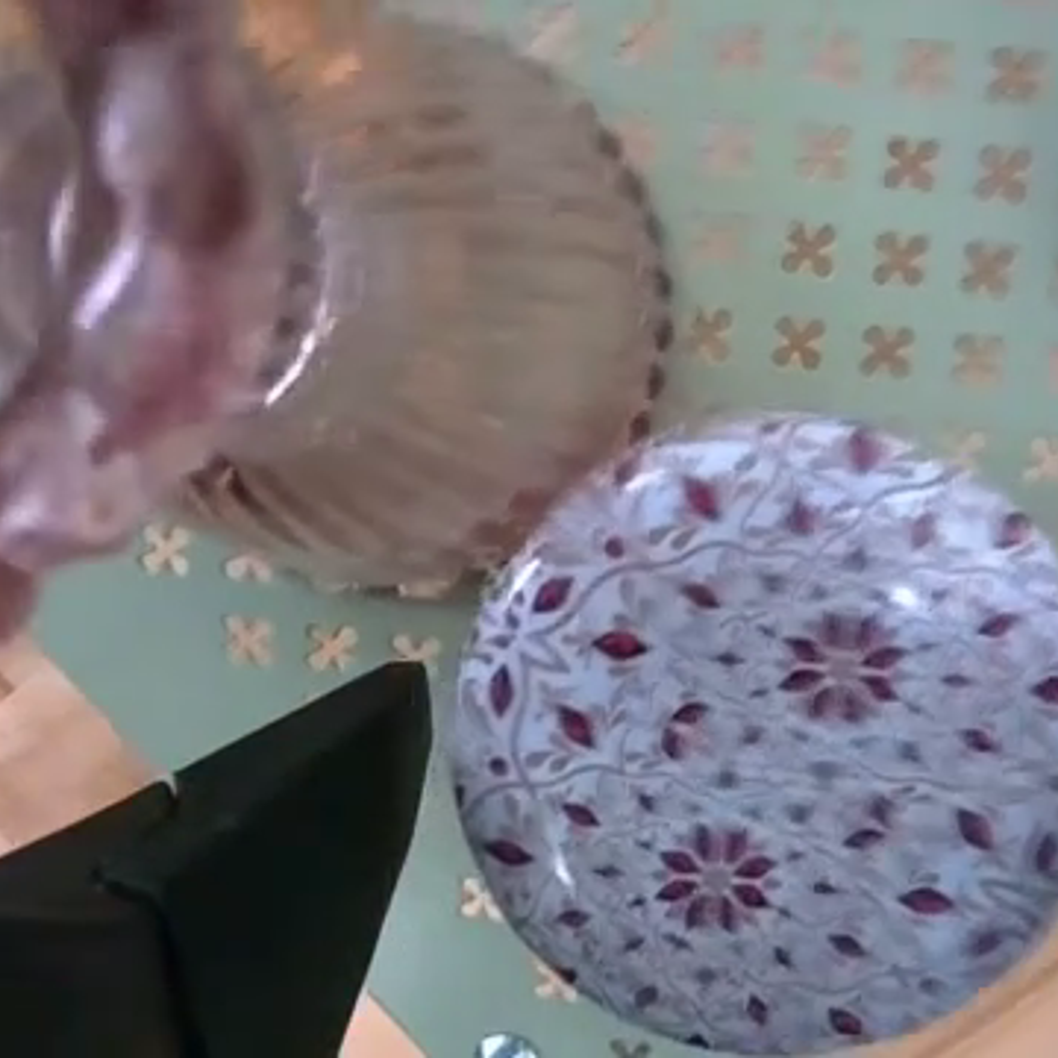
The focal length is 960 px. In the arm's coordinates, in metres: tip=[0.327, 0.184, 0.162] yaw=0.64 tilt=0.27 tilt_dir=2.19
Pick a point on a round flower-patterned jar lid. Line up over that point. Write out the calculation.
Round flower-patterned jar lid: at (783, 721)
Where the gripper would land: (745, 704)
Gap right in the image ≈ 0.001 m
Gap up in the image ≈ 0.005 m
Image right, in the arm's axes = (cos(yaw), sin(yaw)) = (cos(0.64), sin(0.64)) = (0.802, 0.597)
Image up, in the arm's axes = (-sin(yaw), cos(yaw)) = (-0.597, 0.802)
Move = gap right · image right + gap up · image up = 0.001 · (0.802, 0.597) + 0.005 · (-0.597, 0.802) = (-0.002, 0.005) m
New position = tip + move = (0.327, 0.184) + (-0.002, 0.005) = (0.325, 0.189) m
Length of the move = √((-0.002)² + 0.005²) = 0.005 m
Lined up before moving (within 0.02 m)? 0.005 < 0.02, so yes
